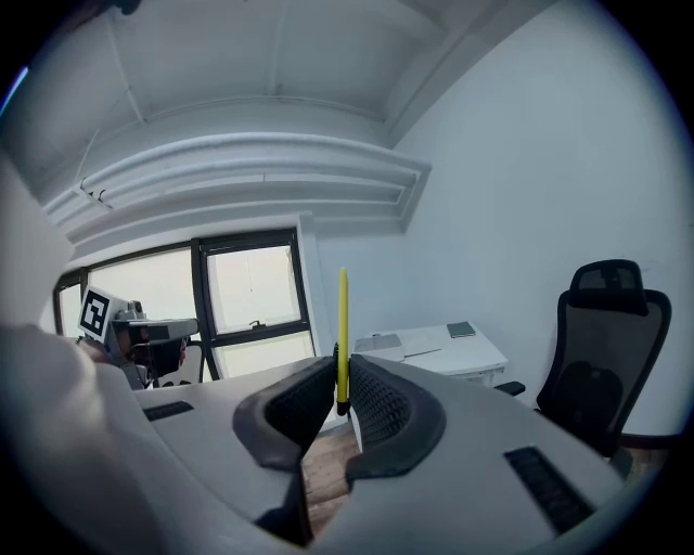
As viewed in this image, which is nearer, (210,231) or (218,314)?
(210,231)

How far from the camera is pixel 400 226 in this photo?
1.602 m

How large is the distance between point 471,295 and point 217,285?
2001 millimetres

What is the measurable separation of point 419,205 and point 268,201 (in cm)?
128.1

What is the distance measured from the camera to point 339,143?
827 mm

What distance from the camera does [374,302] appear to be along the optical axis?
54.37 inches

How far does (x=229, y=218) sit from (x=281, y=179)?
0.475 meters

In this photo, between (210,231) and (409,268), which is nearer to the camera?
(210,231)

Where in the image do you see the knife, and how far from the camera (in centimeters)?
(342, 331), 10.7 centimeters

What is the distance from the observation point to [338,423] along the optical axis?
1.181m

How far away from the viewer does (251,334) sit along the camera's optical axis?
3.922 ft

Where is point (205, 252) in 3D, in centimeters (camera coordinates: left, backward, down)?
(118.5, -111.1, -19.1)

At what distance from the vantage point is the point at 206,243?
1.101 metres

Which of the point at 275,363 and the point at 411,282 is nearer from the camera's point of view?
the point at 275,363

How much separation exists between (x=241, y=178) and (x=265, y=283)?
0.853 m

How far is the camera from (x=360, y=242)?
1404mm

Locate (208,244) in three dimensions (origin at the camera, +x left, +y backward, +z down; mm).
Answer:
(1149, -1109, -253)

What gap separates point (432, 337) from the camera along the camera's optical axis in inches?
36.64
